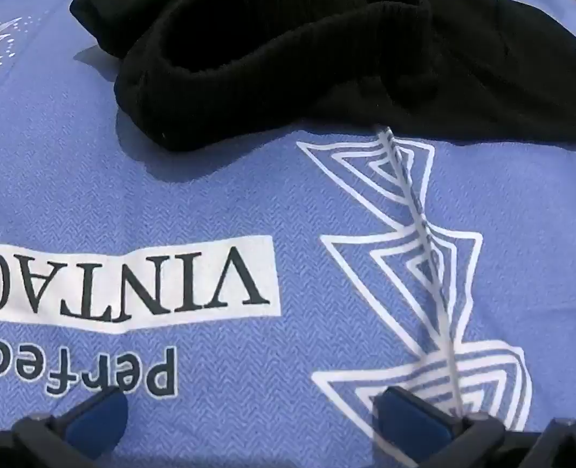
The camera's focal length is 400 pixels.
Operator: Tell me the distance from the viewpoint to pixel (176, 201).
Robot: approx. 17.0 cm
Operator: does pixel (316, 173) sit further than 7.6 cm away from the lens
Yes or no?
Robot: yes
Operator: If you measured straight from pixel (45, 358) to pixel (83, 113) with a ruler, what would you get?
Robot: approx. 14.0 cm
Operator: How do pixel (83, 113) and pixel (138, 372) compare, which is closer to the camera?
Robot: pixel (138, 372)
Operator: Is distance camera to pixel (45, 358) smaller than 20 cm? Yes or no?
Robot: yes
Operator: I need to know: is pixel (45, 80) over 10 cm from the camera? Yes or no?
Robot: yes
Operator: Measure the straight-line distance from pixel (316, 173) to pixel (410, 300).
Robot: approx. 7.3 cm
